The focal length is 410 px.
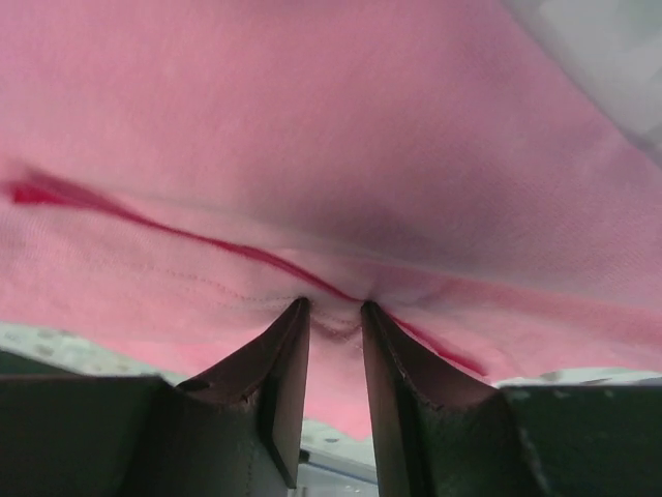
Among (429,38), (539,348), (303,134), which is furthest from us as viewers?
(539,348)

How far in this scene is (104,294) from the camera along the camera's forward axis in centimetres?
15.8

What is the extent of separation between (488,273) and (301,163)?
62 millimetres

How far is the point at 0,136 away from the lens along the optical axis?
10.6 centimetres

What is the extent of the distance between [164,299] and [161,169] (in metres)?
0.067

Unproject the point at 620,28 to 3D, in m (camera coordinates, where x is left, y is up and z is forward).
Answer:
(-0.046, 0.037, 0.066)

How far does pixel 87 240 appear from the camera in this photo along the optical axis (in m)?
0.136

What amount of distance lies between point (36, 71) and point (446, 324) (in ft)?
0.445

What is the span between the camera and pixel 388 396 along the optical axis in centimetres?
7.7

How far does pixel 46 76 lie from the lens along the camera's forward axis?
0.090 metres

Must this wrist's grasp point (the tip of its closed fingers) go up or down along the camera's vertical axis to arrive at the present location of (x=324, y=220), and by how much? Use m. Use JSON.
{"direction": "up", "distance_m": 0.027}

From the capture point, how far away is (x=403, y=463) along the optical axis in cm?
6.2

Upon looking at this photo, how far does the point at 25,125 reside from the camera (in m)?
0.102

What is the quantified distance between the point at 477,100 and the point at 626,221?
49mm

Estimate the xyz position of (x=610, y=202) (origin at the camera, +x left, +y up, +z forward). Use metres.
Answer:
(-0.062, 0.012, 0.092)

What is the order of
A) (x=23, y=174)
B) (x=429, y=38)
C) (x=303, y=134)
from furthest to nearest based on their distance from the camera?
1. (x=23, y=174)
2. (x=303, y=134)
3. (x=429, y=38)

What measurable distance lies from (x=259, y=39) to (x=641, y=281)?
113mm

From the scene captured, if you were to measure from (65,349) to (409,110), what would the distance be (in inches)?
11.32

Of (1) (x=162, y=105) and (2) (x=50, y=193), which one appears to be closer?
(1) (x=162, y=105)

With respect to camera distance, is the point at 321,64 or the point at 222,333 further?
the point at 222,333

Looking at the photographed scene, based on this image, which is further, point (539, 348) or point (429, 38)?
point (539, 348)

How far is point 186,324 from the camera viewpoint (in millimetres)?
165

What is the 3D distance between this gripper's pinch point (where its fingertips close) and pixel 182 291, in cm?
5.7

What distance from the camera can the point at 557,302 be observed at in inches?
4.87

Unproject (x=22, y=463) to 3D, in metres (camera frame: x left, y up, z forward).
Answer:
(0.024, -0.016, 0.030)

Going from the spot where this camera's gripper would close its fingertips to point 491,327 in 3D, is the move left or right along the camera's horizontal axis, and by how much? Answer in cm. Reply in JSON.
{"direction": "right", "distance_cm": 5.5}

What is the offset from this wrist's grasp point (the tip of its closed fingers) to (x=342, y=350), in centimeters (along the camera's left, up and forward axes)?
(-0.3, -2.1, 1.8)
